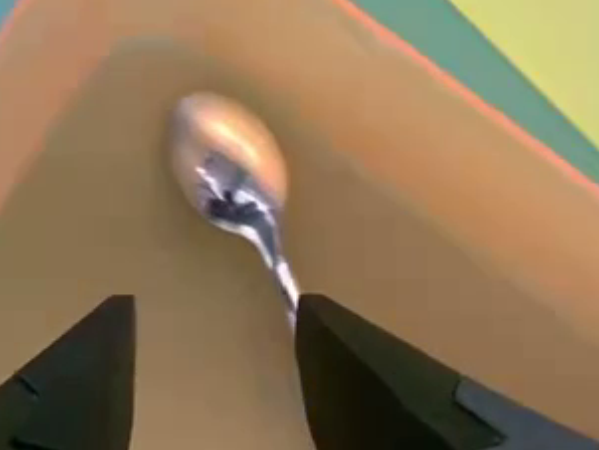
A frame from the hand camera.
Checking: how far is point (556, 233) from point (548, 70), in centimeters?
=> 5cm
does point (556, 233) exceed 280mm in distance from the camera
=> No
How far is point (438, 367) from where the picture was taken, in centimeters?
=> 8cm
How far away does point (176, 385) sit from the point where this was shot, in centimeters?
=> 18cm
